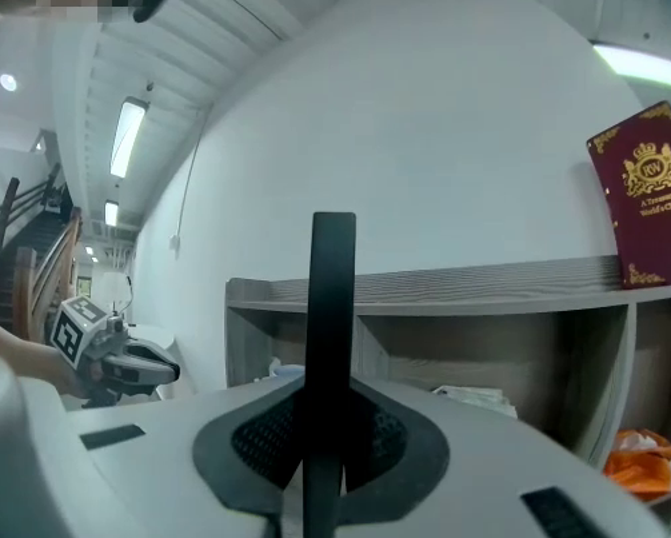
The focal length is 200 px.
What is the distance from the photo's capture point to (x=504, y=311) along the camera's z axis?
0.15m

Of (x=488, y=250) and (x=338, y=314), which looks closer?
(x=338, y=314)

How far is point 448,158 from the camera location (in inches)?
12.59

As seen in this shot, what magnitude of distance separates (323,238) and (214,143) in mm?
1456

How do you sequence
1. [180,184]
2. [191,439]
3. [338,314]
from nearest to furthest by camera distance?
[191,439]
[338,314]
[180,184]

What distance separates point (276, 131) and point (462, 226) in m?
0.69

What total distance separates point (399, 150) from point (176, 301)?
133.0cm

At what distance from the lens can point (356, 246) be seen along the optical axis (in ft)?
1.32

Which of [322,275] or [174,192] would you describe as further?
[174,192]

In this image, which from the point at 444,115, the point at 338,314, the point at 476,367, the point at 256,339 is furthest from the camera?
the point at 256,339

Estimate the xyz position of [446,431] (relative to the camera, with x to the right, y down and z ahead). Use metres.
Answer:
(0.031, 0.044, 0.041)

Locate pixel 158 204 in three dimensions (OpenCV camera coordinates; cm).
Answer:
(-218.7, -81.8, 194.5)

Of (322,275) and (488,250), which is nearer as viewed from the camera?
(322,275)

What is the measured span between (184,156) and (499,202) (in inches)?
91.29

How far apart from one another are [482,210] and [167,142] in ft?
9.64

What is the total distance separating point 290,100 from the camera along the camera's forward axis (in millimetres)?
639

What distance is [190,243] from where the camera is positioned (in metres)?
0.97

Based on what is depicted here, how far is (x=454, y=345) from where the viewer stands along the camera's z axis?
283 mm

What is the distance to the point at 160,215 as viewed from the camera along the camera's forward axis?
5.578 feet

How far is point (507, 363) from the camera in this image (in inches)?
9.14

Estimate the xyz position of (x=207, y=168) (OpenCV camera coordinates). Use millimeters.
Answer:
(-757, -604, 1009)

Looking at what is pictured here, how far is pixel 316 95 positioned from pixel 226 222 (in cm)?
57.3

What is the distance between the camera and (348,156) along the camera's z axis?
1.457 feet
